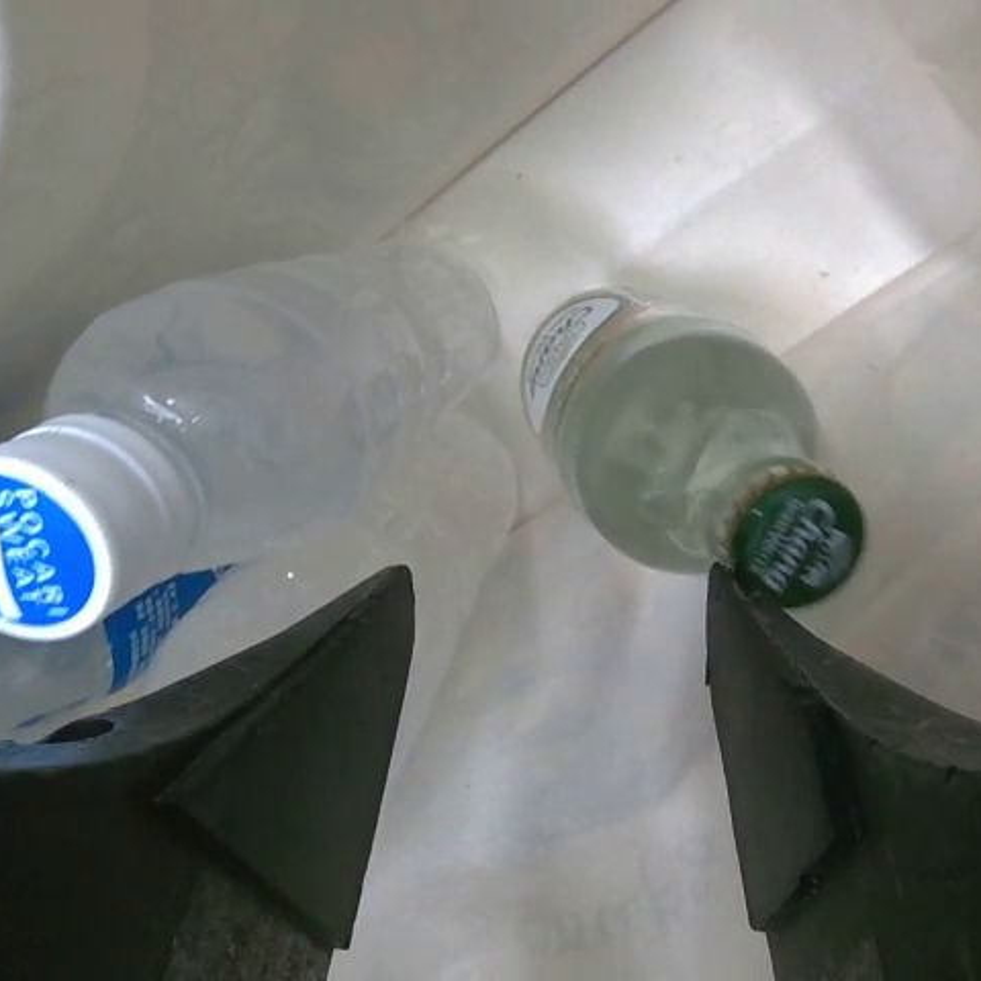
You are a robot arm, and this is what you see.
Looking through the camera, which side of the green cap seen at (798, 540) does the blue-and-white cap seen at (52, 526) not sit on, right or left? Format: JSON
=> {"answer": "right"}
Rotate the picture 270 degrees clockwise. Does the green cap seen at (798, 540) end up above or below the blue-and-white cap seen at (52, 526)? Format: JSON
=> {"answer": "above"}
